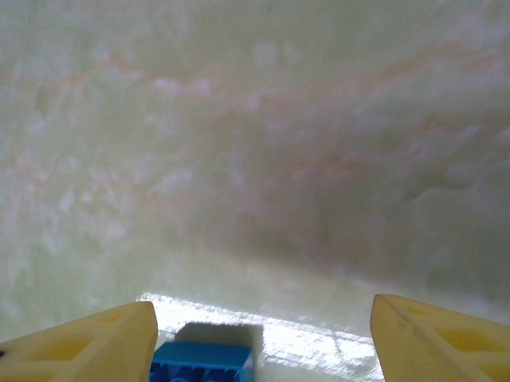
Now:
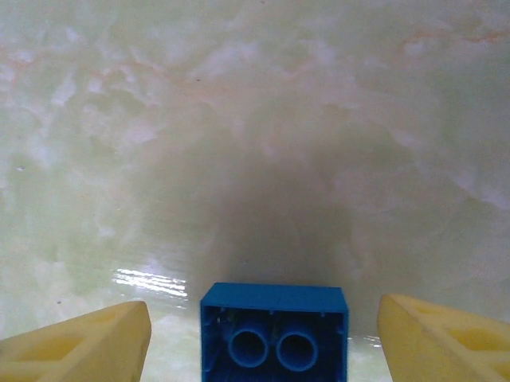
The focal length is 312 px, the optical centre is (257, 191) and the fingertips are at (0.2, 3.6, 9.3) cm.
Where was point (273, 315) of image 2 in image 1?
[194, 370]
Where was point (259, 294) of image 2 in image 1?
[190, 353]
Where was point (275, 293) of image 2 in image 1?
[201, 352]
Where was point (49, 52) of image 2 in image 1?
[58, 174]
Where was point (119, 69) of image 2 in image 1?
[103, 186]
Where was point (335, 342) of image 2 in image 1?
out of view
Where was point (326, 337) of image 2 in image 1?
out of view
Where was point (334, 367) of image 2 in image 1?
out of view
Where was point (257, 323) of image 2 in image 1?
[187, 374]
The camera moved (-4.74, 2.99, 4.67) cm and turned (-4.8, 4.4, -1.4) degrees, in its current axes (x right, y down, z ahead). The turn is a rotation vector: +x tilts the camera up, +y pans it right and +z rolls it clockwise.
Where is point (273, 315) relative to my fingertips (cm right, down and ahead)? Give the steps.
In image 1: (194, 370)
Lens distortion: small
Corrected for the turn = (194, 370) rotated by (4.8, -4.4, 1.4) degrees = (168, 338)
Shift in x = 168 - 273 = -105 px
Pixels from centre = 168 - 257 = -89 px
Depth = (focal length · move right - pixels from centre · move ahead) / shift = (312 · (-4.74) - (-89) · 4.67) / (-105) = (-1478.88 - (-415.63)) / (-105) = -1063.25 / (-105) = 10.1 cm
Right of the camera = (x - centre x) · depth / focal length = (273 - 257) · 10.1 / 312 = 0.5 cm
Down from the camera = (y - centre y) · depth / focal length = (315 - 191) · 10.1 / 312 = 4.0 cm
Offset = (right, down, depth) - fingertips = (0.5, 4.0, 10.1) - (0.2, 3.6, 9.3) = (0.3, 0.4, 0.8) cm
Would the fingertips close on that exact spot? maybe
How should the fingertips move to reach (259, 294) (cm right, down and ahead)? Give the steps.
In image 1: (190, 353)
Lens distortion: small
Corrected for the turn = (190, 353) rotated by (4.8, -4.4, 1.4) degrees = (164, 322)
Shift in x = 164 - 259 = -95 px
Pixels from centre = 164 - 257 = -93 px
Depth = (focal length · move right - pixels from centre · move ahead) / shift = (312 · (-4.74) - (-93) · 4.67) / (-95) = (-1478.88 - (-434.31)) / (-95) = -1044.57 / (-95) = 11.0 cm
Right of the camera = (x - centre x) · depth / focal length = (259 - 257) · 11.0 / 312 = 0.1 cm
Down from the camera = (y - centre y) · depth / focal length = (294 - 191) · 11.0 / 312 = 3.6 cm
Offset = (right, down, depth) - fingertips = (0.1, 3.6, 11.0) - (0.2, 3.6, 9.3) = (-0.1, 0.0, 1.7) cm
Would the fingertips close on that exact spot? no
